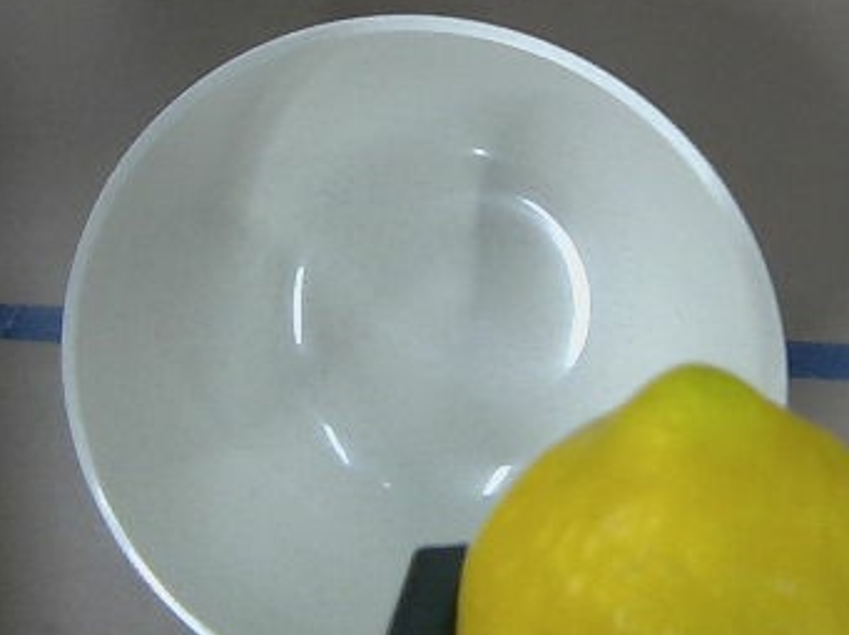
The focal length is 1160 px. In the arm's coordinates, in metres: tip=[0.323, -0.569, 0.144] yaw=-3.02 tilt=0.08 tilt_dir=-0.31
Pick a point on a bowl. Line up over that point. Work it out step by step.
Bowl: pixel (407, 245)
Spot straight below the gripper: (686, 359)
Gap right in the image ≈ -0.073 m
Gap up in the image ≈ 0.032 m
Image right, in the arm's axes = (cos(yaw), sin(yaw)) = (cos(-3.02), sin(-3.02)) = (-0.993, -0.121)
Image up, in the arm's axes = (-sin(yaw), cos(yaw)) = (0.121, -0.993)
Move = gap right × image right + gap up × image up = -0.073 × (-0.993, -0.121) + 0.032 × (0.121, -0.993) = (0.076, -0.023) m
Target = tip + move = (0.323, -0.569) + (0.076, -0.023) = (0.399, -0.592) m
Distance to move = √(0.076² + (-0.023)²) = 0.079 m
Lined up already (within 0.02 m)? 0.079 ≥ 0.02, so no
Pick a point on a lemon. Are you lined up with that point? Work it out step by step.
Lemon: pixel (705, 596)
Spot straight below the gripper: (686, 359)
Gap right in the image ≈ 0.002 m
Gap up in the image ≈ 0.019 m (measured parallel to the ground, though from here the point appears below the landing spot)
Image right, in the arm's axes = (cos(yaw), sin(yaw)) = (cos(-3.02), sin(-3.02)) = (-0.993, -0.121)
Image up, in the arm's axes = (-sin(yaw), cos(yaw)) = (0.121, -0.993)
Move = gap right × image right + gap up × image up = 0.002 × (-0.993, -0.121) + 0.019 × (0.121, -0.993) = (0.000, -0.019) m
Target = tip + move = (0.323, -0.569) + (0.000, -0.019) = (0.323, -0.588) m
Distance to move = √(0.000² + (-0.019)²) = 0.019 m
Lined up (within 0.02 m)? 0.019 < 0.02, so yes
